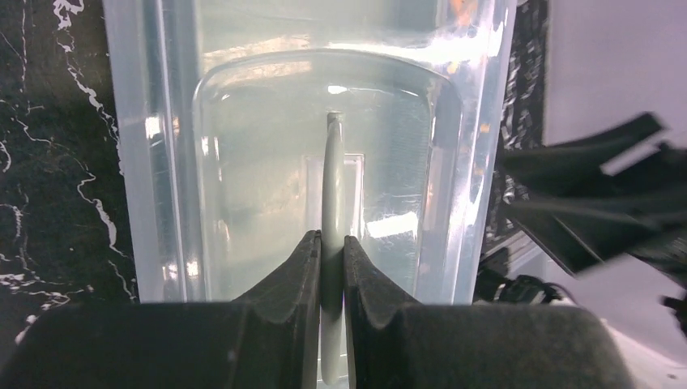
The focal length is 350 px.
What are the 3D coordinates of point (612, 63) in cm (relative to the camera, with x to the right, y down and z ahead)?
(49.9, -24.4, 62.7)

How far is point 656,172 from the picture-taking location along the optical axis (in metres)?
0.258

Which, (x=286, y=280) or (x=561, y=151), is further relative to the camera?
(x=561, y=151)

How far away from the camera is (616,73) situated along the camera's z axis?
2.059ft

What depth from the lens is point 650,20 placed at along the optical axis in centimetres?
56.7

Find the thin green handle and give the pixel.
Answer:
(330, 182)

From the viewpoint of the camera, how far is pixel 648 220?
0.228 m

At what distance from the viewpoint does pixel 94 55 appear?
300 mm

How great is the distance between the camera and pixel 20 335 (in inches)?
12.58

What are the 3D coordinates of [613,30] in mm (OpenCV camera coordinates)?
(487, -295, 609)

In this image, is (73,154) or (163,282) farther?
(163,282)

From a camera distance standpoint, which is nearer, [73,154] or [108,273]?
[73,154]

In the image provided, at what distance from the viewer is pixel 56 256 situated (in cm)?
32.0

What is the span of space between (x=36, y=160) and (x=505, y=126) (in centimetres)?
66.8

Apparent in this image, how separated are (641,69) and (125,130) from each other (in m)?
0.788

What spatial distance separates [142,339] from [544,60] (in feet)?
2.598

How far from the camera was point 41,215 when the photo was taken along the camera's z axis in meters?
0.308

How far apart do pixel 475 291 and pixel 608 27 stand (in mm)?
535
